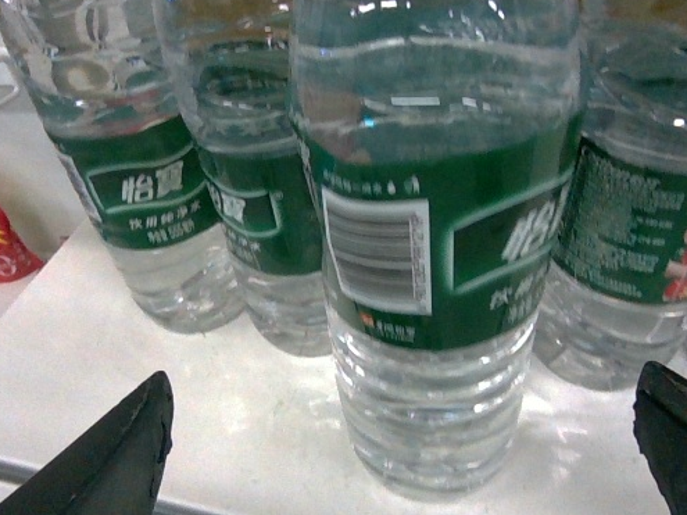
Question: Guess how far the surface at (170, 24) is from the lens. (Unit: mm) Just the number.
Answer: 167

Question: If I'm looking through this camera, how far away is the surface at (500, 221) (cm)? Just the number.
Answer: 10.4

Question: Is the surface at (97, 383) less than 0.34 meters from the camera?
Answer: yes

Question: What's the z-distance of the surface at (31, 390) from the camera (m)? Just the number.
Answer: 0.264

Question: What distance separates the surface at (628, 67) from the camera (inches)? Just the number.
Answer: 5.8

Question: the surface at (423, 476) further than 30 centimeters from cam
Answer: no

